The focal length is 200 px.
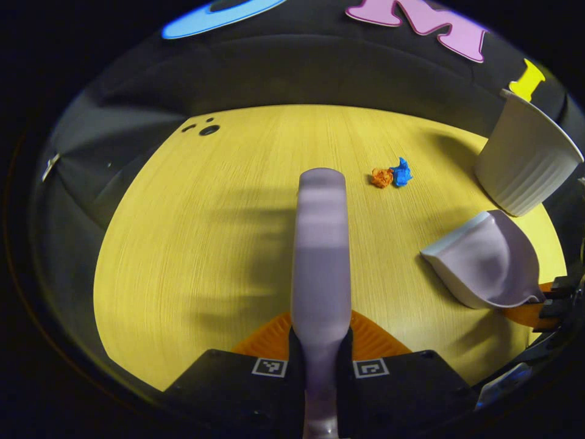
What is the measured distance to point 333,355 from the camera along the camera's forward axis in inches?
3.35

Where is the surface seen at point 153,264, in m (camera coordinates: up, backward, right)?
(-0.071, -0.225, -0.208)

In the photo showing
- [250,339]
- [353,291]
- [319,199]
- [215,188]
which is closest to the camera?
[250,339]

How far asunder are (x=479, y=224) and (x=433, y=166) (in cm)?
16.1

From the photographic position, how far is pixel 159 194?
301 mm

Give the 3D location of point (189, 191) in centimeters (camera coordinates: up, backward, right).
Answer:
(5.3, -29.6, -17.7)

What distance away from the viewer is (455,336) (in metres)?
0.136

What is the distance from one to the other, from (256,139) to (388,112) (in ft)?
1.275

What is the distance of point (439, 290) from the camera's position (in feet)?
0.585

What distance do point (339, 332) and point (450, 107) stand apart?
26.39 inches

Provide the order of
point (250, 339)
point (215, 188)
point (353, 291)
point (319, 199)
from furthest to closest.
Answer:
point (215, 188), point (353, 291), point (319, 199), point (250, 339)

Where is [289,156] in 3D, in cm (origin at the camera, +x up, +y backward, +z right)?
(12.5, -32.5, -0.8)

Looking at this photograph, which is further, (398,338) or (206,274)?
(206,274)

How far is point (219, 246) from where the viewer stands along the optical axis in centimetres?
23.6

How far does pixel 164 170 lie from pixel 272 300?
36.7cm

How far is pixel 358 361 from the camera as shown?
0.063 metres

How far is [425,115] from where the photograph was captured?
407 mm

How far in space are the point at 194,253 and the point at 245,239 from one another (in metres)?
0.075

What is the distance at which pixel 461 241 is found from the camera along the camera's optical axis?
20.5 centimetres

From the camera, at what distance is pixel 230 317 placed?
185mm

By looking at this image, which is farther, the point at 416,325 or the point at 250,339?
the point at 416,325

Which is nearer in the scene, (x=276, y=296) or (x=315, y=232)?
(x=315, y=232)

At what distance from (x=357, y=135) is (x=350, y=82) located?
184 millimetres
